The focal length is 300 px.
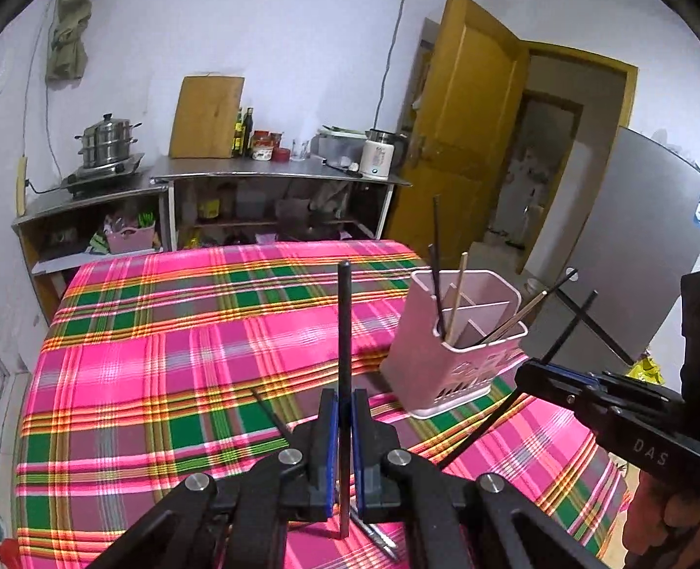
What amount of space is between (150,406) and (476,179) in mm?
2072

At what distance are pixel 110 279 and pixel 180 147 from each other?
3.719 ft

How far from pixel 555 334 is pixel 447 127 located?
3.967 ft

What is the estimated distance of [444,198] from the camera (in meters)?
1.76

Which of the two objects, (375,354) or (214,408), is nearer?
(214,408)

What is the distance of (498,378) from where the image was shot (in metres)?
0.40

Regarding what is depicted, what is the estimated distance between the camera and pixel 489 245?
339.7cm

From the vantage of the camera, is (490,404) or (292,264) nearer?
(490,404)

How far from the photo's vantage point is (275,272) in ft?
1.74

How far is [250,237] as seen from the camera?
1.57 m

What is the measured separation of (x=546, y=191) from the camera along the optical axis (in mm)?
3241

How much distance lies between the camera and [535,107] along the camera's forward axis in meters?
2.58

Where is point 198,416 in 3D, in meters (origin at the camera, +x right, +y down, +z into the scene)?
(-0.158, 0.133, 0.261)

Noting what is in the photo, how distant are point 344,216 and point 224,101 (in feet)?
3.17

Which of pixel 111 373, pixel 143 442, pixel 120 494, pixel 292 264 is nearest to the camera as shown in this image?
pixel 120 494

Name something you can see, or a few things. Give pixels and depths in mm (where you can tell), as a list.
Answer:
- black chopstick (344, 330)
- plaid tablecloth (179, 350): 328 mm
- steamer pot (106, 144)
- yellow door (463, 125): 1503 mm
- grey fridge (644, 232)
- pink utensil holder (453, 350): 267 mm

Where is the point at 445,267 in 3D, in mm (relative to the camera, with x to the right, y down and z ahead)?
(710, -134, 2165)

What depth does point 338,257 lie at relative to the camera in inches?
24.91
